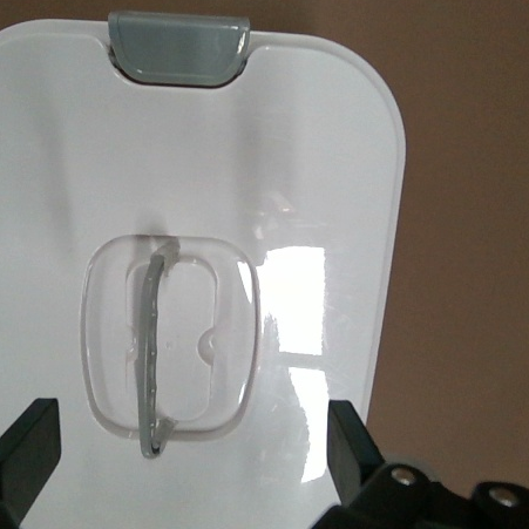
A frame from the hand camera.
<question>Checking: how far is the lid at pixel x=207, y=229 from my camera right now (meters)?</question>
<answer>0.237 meters.</answer>
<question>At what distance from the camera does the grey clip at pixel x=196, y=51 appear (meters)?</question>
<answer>0.208 meters.</answer>
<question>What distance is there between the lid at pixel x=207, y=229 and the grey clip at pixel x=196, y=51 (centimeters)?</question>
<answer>8.6 centimeters.</answer>
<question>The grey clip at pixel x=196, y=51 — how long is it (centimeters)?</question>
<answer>6.2 centimeters.</answer>
